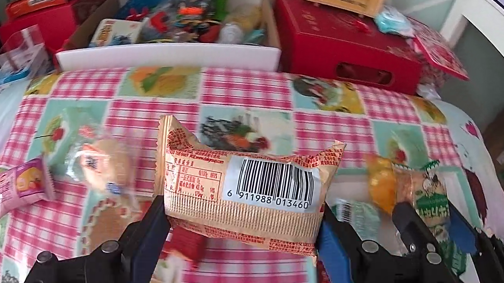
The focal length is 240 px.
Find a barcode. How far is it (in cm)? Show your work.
Pixel: (278, 180)
Opposite edges: (239, 173), (314, 187)
Size in the image = √((314 − 239)² + (187 − 173)²) = 76 px
True size ≈ 3.1 cm
Distance = focal length × true size ÷ size in the image = 240 × 3.1 ÷ 76 = 9.8 cm
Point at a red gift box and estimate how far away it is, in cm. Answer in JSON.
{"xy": [325, 42], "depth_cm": 39.6}
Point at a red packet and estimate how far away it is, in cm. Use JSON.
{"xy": [429, 42], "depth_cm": 43.1}
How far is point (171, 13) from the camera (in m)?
0.484
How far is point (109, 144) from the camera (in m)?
0.219
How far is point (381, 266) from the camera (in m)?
0.060
